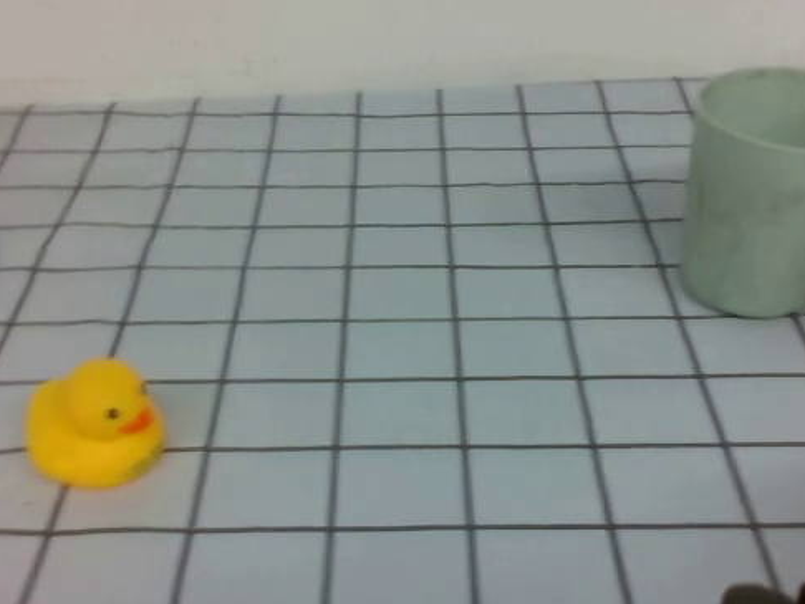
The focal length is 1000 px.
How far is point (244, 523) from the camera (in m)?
0.324
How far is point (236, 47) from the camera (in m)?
0.534
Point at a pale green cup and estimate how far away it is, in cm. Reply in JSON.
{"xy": [780, 191], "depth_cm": 35.7}
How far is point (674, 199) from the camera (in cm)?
47.4
